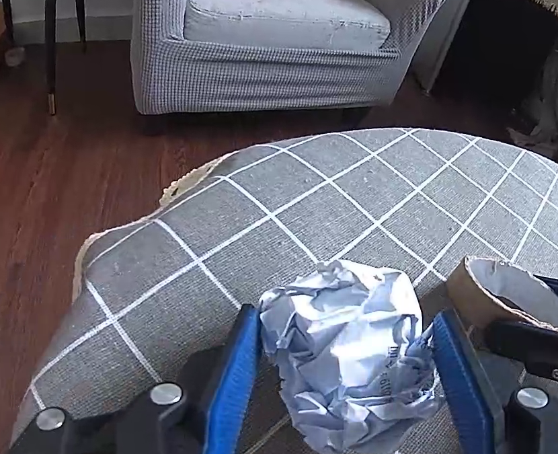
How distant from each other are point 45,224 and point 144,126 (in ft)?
1.264

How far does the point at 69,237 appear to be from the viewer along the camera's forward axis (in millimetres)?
781

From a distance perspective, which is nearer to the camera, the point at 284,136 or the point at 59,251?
the point at 59,251

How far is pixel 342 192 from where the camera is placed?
20.3 centimetres

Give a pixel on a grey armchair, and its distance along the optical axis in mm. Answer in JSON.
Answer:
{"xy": [283, 19], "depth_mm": 794}

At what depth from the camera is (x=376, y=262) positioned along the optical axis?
180mm

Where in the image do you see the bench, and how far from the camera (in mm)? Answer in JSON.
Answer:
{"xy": [364, 183], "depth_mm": 211}

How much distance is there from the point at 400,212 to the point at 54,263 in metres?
0.743

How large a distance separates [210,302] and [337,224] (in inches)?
2.78

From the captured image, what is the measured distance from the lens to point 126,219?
2.736ft

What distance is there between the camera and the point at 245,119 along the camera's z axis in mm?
1119

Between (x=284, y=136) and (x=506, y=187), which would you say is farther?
(x=284, y=136)

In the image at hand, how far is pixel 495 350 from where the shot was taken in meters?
0.153

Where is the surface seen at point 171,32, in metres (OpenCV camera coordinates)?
(-0.229, -0.382, 0.747)

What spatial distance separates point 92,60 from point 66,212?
68.9 cm

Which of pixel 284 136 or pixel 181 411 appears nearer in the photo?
pixel 181 411

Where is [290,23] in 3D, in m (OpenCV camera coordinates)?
(0.013, -0.427, 0.802)

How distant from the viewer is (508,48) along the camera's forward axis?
1.247 metres

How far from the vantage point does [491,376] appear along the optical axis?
0.080m
